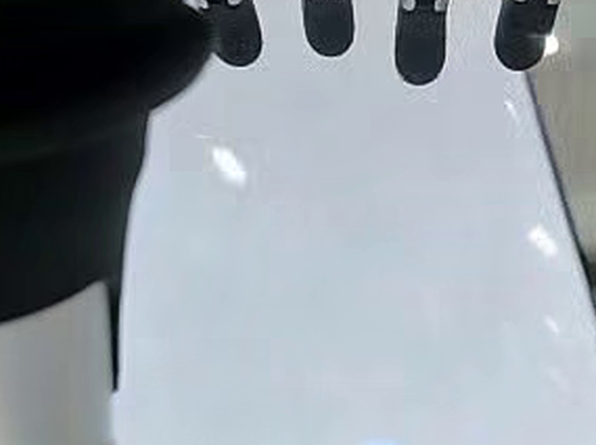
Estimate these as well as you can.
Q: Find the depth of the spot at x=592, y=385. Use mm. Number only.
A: 508
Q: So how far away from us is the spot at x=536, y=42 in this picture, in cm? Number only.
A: 17.7
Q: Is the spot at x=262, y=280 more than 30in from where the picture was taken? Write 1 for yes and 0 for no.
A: 0
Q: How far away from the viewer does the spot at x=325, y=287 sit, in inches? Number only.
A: 24.0
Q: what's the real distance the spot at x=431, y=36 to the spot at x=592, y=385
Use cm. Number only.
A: 42.5
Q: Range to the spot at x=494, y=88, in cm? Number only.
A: 67.6
